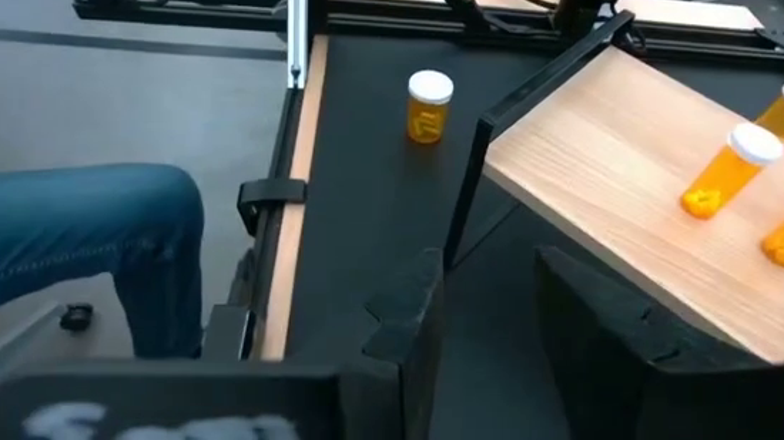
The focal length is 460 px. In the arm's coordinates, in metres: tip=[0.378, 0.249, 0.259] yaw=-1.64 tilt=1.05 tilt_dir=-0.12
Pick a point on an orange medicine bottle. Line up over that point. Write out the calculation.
Orange medicine bottle: pixel (751, 148)
Going straight down, the gripper lands: below the image
Gap right in the image ≈ 0.166 m
Gap up in the image ≈ 0.121 m
Image right, in the arm's axes = (cos(yaw), sin(yaw)) = (cos(-1.64), sin(-1.64)) = (-0.069, -0.998)
Image up, in the arm's axes = (-sin(yaw), cos(yaw)) = (0.998, -0.069)
Move = gap right × image right + gap up × image up = 0.166 × (-0.069, -0.998) + 0.121 × (0.998, -0.069) = (0.109, -0.174) m
Goal = tip + move = (0.378, 0.249) + (0.109, -0.174) = (0.487, 0.075) m
Distance to move = √(0.109² + (-0.174)²) = 0.205 m
Lined up before moving (within 0.02 m)? 0.205 ≥ 0.02, so no
